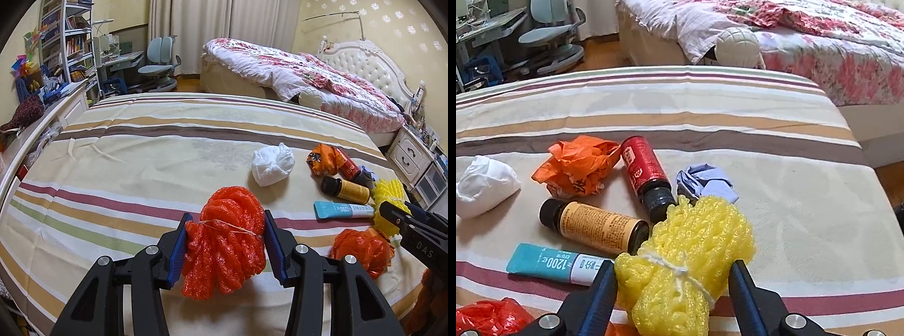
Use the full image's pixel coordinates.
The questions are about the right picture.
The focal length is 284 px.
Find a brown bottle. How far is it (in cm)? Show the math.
Position in the image: (593, 223)
Endpoints: (588, 246), (599, 208)
Size in the image = √((599 − 588)² + (246 − 208)²) = 40 px
Real size ≈ 2.3 cm
Depth = focal length × real size ÷ size in the image = 284 × 2.3 ÷ 40 = 16.3 cm
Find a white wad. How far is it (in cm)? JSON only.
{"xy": [483, 186], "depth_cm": 17.0}
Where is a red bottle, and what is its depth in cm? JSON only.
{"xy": [643, 168], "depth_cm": 18.7}
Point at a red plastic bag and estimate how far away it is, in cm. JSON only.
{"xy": [485, 317], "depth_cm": 10.3}
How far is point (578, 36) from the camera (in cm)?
234.3
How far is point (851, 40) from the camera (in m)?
0.62
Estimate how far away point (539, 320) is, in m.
0.07
